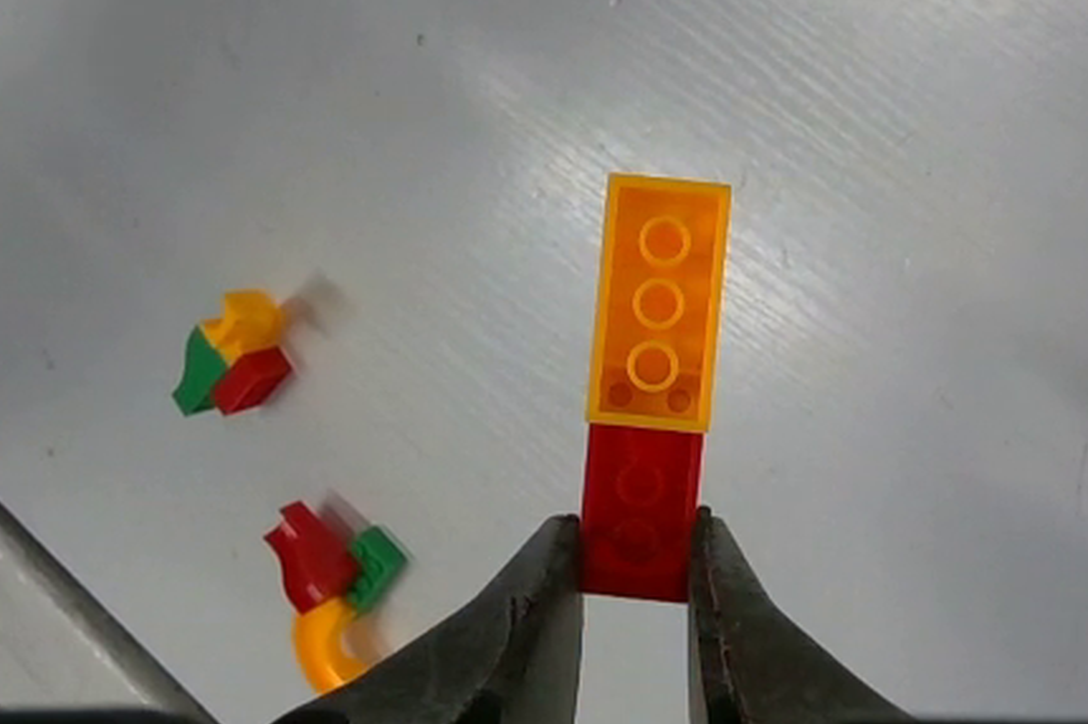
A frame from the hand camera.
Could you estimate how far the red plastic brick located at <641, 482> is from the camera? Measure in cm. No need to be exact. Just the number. 13
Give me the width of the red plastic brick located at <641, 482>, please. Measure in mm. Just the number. 16
